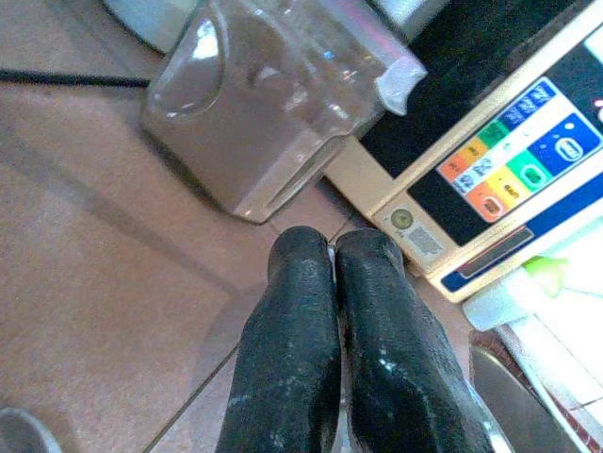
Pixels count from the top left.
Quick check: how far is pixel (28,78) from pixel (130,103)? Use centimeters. Around 6.0 cm, point to point.
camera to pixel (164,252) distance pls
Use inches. 7.9 in from the camera.
